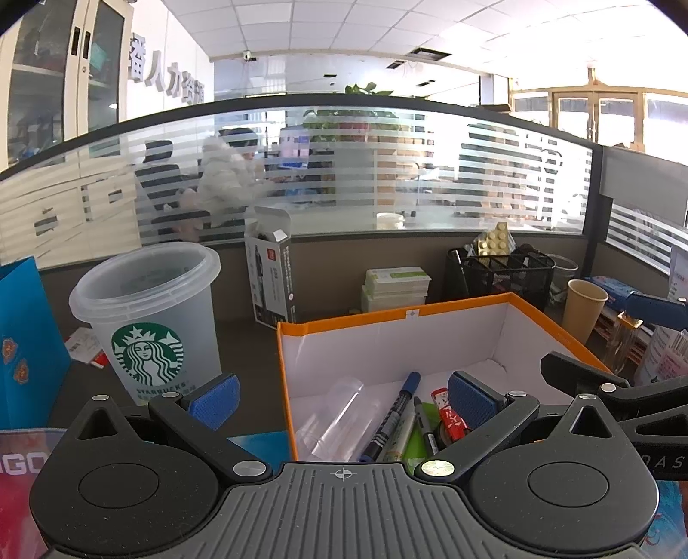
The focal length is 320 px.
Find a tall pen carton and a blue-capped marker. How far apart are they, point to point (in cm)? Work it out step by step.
Tall pen carton: pixel (273, 279), depth ≈ 44.1 cm
Blue-capped marker: pixel (394, 415), depth ≈ 31.1 cm
Difference across the image ≈ 20.8 cm
Depth difference = 44.1 - 31.1 = 13.0 cm
Total distance = √(difference across the image² + depth difference²) = √(20.8² + 13.0²) = 24.5 cm
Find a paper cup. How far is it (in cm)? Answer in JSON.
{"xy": [583, 309], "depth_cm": 39.8}
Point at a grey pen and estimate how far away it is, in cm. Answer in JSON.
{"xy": [426, 428], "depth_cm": 28.0}
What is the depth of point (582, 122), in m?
3.017
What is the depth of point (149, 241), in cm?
44.7
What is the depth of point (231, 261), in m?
0.476
